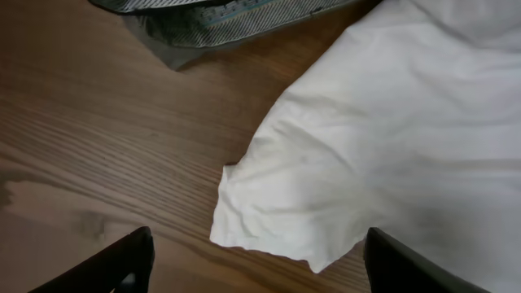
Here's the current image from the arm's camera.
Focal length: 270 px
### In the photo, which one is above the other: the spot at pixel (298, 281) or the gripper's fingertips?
the gripper's fingertips

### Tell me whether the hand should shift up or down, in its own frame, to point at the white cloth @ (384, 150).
down

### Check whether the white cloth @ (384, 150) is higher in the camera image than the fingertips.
yes

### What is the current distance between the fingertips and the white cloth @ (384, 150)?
~9.5 inches

